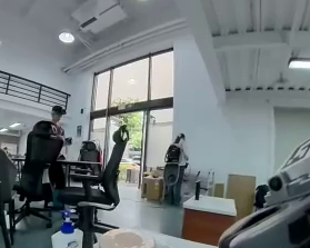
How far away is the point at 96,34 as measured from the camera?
6101 millimetres

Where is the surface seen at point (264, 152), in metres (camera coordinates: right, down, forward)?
(2.473, 0.520, 3.509)

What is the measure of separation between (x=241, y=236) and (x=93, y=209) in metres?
0.356

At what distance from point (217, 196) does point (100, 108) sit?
5.079m

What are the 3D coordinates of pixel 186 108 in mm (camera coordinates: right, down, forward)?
(804, -412, 4507)

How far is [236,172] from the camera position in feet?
11.928

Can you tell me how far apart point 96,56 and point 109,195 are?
5.848 m

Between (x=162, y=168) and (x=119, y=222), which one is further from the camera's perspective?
(x=162, y=168)

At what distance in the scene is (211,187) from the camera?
139.70 inches

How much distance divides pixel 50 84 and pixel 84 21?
111.17 inches

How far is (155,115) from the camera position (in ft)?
17.509

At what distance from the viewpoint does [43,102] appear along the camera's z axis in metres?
5.741

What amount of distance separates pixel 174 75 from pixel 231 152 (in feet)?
8.305

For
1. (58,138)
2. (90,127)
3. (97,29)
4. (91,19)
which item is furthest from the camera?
(90,127)

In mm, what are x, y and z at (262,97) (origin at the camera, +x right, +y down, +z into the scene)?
(2500, -715, 3811)

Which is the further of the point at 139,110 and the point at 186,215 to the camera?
the point at 139,110

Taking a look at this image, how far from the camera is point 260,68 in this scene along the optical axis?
3029 mm

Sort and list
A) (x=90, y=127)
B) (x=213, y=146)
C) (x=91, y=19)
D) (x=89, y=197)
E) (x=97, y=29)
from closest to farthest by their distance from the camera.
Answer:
1. (x=89, y=197)
2. (x=213, y=146)
3. (x=91, y=19)
4. (x=97, y=29)
5. (x=90, y=127)

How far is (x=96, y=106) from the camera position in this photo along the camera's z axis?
6.545 m

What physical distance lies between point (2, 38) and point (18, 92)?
6.875 ft

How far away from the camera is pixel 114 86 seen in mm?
6324

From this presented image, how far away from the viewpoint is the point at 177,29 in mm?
4947

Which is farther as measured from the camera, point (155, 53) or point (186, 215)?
point (155, 53)
